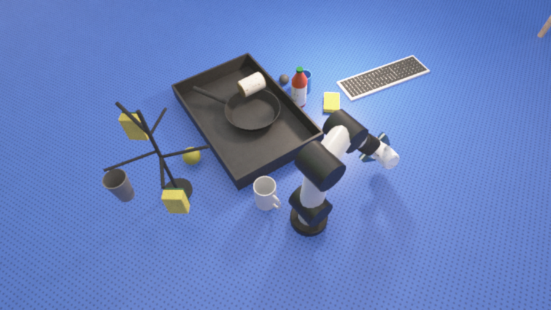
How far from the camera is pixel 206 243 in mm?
1209

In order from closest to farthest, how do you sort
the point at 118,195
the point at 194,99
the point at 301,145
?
1. the point at 118,195
2. the point at 301,145
3. the point at 194,99

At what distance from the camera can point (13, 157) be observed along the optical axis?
144.7 centimetres

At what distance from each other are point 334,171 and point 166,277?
65.6 cm

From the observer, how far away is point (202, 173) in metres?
1.379

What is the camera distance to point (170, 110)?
158.0cm

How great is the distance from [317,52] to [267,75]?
1.172 feet

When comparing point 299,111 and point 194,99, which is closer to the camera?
point 299,111

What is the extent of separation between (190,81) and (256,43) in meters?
0.448

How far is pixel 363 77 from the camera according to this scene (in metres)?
1.647

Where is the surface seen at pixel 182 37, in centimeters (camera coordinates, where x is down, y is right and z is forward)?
(-63.4, -50.2, 189.3)

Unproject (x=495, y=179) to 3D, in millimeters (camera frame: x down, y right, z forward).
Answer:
(92, 832, 1328)

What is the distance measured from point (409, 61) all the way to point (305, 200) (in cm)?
102.2

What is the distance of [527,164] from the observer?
1.363 m

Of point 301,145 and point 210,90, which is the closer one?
point 301,145

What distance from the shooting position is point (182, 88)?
1609mm

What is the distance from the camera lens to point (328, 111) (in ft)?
5.036

